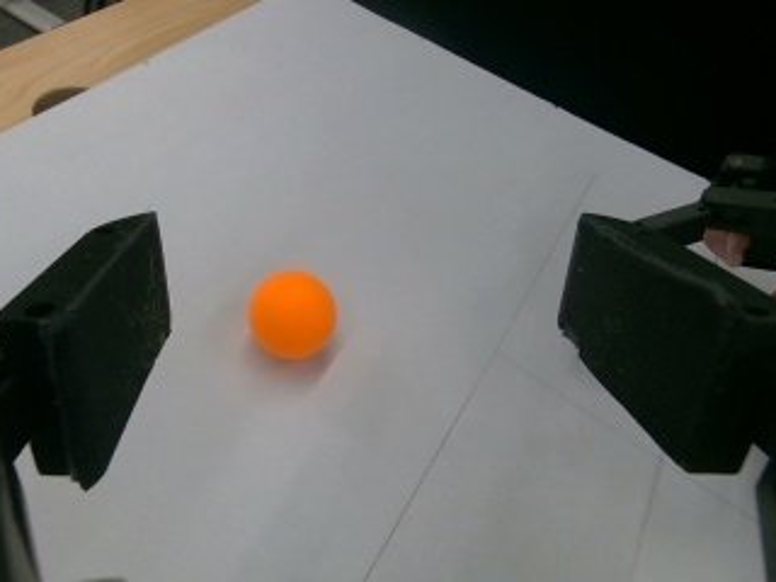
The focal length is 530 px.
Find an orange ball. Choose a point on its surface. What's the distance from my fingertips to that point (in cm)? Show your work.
Where the fingertips would meet: at (355, 268), depth ≈ 10.8 cm
Orange ball: at (294, 301), depth ≈ 22.7 cm
Ahead = object depth - fingertip depth = 22.7 - 10.8 = 11.9 cm
Right of the fingertips ≈ -2.1 cm
Down from the fingertips ≈ 0.9 cm
Straight-line distance = sqrt(ahead^2 + right^2 + down^2) = sqrt(11.9^2 + (-2.1)^2 + 0.9^2) = 12.1 cm
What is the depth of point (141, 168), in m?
0.311
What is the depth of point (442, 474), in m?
0.232
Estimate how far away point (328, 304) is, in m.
0.236
